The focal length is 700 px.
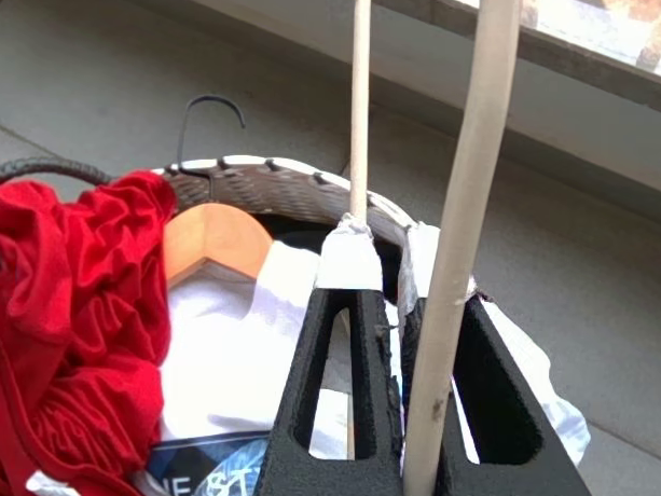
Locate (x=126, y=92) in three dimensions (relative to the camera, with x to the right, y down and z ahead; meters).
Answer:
(-0.269, -0.206, 0.934)

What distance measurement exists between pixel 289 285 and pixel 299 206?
7.7 cm

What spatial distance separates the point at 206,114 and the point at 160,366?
1.624 ft

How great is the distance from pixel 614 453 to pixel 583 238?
23.0cm

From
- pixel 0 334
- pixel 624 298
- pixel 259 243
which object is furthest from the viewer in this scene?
pixel 624 298

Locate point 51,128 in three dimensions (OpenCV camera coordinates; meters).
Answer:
(-0.372, -0.159, 0.938)

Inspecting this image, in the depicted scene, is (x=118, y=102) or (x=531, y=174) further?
(x=118, y=102)

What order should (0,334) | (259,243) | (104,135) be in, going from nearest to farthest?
(0,334), (259,243), (104,135)

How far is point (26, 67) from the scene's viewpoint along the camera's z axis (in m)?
0.97

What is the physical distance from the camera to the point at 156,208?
502 millimetres

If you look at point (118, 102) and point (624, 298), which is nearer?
point (624, 298)

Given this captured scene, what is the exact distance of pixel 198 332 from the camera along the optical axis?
495 millimetres

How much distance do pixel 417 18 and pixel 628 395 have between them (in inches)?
17.15

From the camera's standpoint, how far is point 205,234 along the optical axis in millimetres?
490

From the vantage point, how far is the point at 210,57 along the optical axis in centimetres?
92.4

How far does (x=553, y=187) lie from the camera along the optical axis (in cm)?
80.0

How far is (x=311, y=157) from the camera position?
2.837 feet

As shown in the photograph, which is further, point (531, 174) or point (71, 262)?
point (531, 174)

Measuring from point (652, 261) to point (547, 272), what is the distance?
110 millimetres

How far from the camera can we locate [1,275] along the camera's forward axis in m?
0.40

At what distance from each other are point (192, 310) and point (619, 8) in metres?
0.40

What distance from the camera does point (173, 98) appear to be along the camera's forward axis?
0.92 metres

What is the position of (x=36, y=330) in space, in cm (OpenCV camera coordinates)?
(-16.3, 4.6, 38.8)
